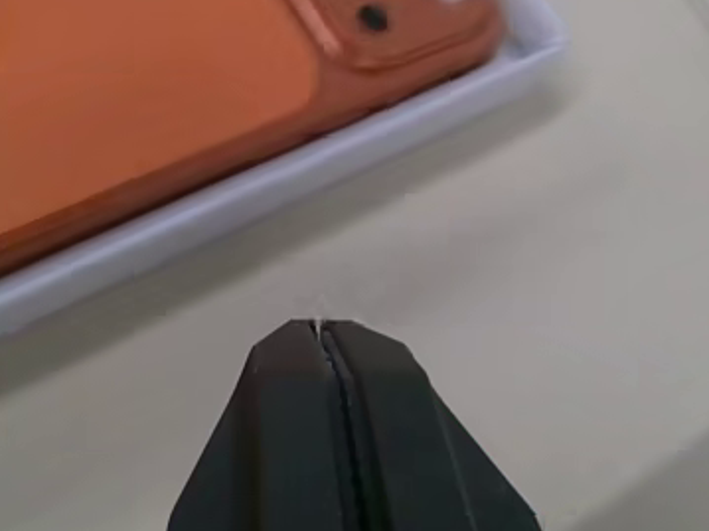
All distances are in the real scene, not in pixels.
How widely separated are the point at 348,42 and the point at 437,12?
0.025m

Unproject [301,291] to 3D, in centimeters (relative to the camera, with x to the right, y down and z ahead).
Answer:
(-1.1, 0.5, 15.9)

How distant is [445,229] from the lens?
17.8cm

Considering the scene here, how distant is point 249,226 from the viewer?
159mm

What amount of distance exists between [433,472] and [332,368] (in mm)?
18

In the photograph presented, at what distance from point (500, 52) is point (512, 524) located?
0.152 metres

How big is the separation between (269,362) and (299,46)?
0.341ft

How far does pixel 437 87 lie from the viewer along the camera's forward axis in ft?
0.599

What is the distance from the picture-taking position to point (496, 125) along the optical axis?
194 mm

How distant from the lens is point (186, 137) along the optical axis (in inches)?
5.84

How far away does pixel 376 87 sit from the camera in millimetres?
171

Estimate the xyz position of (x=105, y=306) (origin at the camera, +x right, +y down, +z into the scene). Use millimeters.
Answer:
(-47, 8, 142)

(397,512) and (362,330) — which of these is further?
(362,330)

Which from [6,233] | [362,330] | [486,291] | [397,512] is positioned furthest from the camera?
[486,291]

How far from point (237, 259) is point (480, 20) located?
0.082 m

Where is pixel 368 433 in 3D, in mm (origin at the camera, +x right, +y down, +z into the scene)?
(1, 15, 69)

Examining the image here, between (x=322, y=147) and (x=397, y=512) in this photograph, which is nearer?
(x=397, y=512)

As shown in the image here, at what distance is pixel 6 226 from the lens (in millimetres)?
129

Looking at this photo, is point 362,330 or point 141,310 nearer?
point 362,330

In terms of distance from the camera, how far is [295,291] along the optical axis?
0.521ft

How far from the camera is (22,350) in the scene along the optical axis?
0.438 ft

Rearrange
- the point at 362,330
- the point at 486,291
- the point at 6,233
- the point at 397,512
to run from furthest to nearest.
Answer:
the point at 486,291 > the point at 6,233 > the point at 362,330 > the point at 397,512
